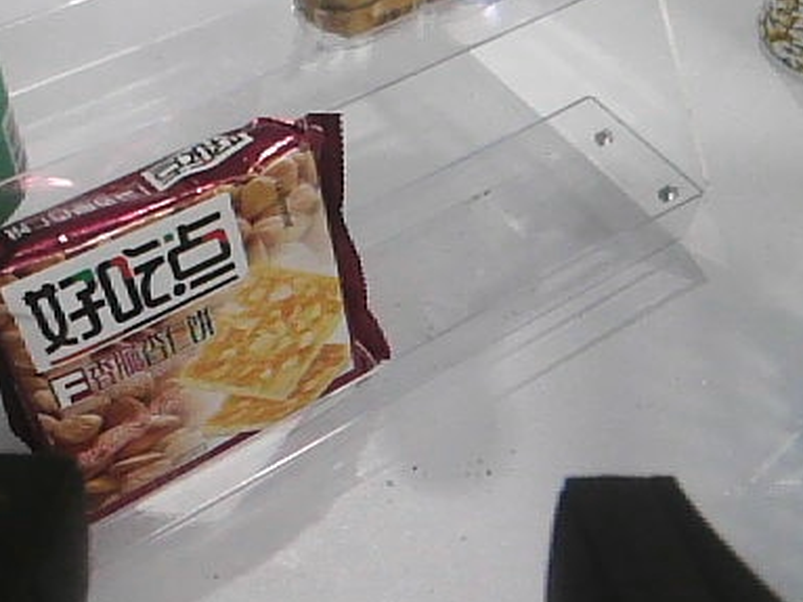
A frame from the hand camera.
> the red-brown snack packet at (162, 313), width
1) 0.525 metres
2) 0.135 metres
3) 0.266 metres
2
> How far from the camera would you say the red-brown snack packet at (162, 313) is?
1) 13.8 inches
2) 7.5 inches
1
